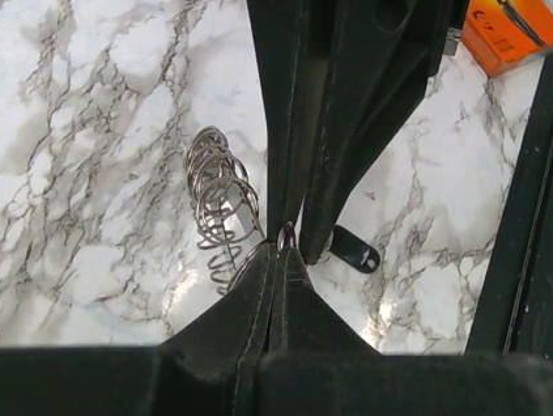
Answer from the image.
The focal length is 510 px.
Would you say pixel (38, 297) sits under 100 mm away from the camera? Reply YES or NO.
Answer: NO
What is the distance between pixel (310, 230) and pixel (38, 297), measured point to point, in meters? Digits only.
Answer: 0.246
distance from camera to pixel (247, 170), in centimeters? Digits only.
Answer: 39.8
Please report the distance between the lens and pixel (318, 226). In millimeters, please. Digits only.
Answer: 157
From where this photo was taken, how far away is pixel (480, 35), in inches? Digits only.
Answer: 18.8
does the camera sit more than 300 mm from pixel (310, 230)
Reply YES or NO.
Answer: NO
